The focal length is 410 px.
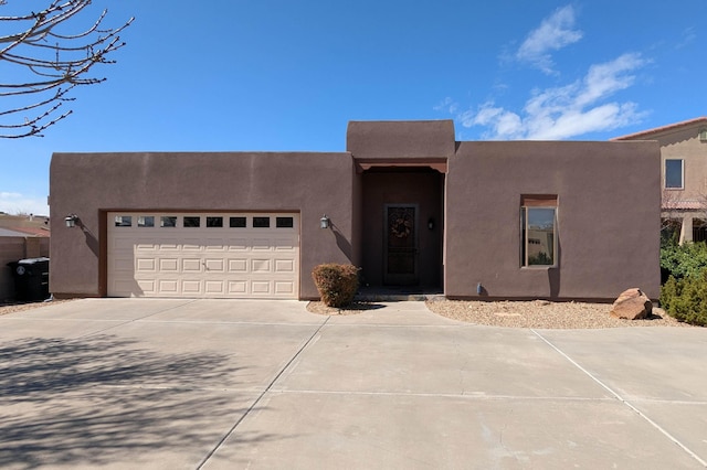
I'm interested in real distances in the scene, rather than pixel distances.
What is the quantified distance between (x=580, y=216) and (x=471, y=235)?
2725 millimetres

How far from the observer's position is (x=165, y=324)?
7.88 m

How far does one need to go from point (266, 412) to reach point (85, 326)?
5.66 metres

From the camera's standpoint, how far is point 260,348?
249 inches

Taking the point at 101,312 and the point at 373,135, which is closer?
the point at 101,312

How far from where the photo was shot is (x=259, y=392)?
454 centimetres

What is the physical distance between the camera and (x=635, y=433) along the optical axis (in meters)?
3.67

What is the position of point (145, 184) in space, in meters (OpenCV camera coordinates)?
(-5.52, -1.33, 10.97)

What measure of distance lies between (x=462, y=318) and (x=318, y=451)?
19.4 feet

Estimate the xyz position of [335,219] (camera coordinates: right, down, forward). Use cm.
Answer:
(-47, -41, 1059)

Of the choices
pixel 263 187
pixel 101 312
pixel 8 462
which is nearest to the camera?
pixel 8 462

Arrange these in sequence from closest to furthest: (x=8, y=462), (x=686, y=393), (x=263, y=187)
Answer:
1. (x=8, y=462)
2. (x=686, y=393)
3. (x=263, y=187)

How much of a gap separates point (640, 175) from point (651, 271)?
93.9 inches

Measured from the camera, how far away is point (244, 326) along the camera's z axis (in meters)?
7.87

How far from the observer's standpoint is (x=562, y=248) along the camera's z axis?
10.3m

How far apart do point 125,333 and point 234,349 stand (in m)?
2.36

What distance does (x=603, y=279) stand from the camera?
404 inches

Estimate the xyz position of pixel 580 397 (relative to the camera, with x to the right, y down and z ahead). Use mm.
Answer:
(2452, 1760, 4465)

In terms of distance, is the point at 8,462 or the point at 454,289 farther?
the point at 454,289

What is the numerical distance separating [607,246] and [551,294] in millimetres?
1788

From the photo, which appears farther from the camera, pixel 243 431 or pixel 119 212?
pixel 119 212

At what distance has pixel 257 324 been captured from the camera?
7984 millimetres

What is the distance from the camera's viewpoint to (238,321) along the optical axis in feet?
27.1
